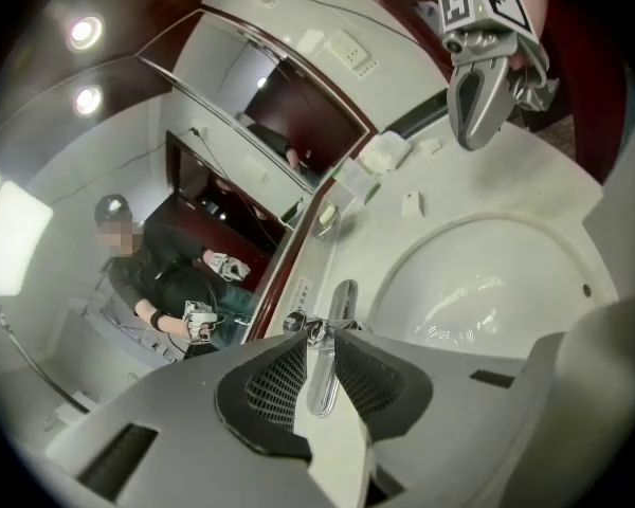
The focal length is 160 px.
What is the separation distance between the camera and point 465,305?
0.512ft

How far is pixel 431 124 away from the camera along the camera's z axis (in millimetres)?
428

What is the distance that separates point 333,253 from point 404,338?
316mm

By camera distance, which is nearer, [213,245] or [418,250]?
[418,250]

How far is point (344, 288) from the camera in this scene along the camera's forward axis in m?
0.351

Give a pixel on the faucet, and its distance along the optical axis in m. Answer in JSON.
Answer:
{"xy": [344, 302], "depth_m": 0.325}

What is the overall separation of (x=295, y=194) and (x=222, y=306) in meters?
0.781

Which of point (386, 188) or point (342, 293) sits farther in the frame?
point (386, 188)

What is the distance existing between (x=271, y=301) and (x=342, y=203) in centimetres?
42.5

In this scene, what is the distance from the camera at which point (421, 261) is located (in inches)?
9.59

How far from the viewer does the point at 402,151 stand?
45.2 centimetres

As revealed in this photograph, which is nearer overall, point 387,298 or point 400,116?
point 387,298

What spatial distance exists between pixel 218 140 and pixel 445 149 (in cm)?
107.3

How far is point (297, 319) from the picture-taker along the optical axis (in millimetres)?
231

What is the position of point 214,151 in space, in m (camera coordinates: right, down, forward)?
(-0.643, -0.631, 0.789)

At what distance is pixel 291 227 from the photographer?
3.822ft

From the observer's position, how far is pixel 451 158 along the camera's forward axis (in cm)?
29.7

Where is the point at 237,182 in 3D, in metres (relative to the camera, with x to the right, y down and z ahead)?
(-0.539, -0.480, 0.958)
